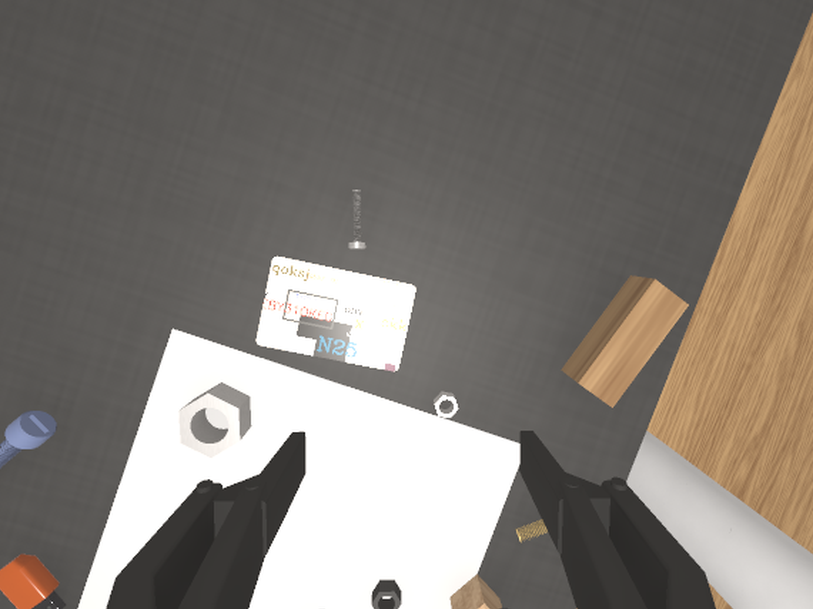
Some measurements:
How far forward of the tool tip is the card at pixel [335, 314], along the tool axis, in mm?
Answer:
Approximately 71 mm.
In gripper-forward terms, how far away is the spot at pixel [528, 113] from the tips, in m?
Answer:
Approximately 0.077 m.
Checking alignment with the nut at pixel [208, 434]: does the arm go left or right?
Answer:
Left.
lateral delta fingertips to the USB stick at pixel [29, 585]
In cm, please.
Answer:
21.9 cm to the left.
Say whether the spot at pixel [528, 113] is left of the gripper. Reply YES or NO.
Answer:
NO.
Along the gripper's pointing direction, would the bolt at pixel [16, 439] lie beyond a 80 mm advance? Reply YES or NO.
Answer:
NO.
